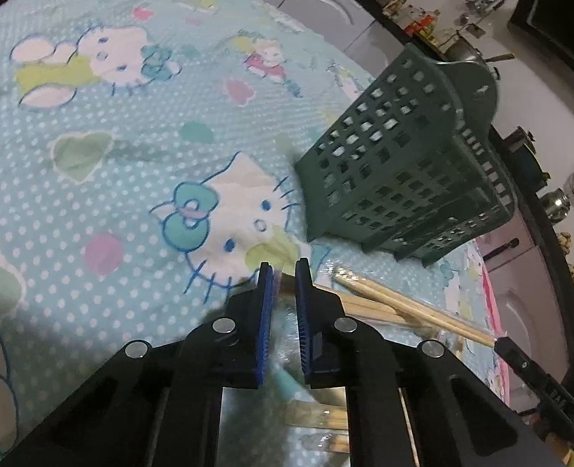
distance camera to the point at 331,12 = 99.5 cm
depth reading for the light blue Hello Kitty cloth at 97,143 = 11.0 cm
depth at the dark green perforated utensil holder at 408,161 = 13.0 cm
the point at 171,267 depth (from camera) = 11.3 cm
sensor-to-point at 114,321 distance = 8.8 cm
which farther the point at 168,51 or the point at 129,403 = the point at 168,51
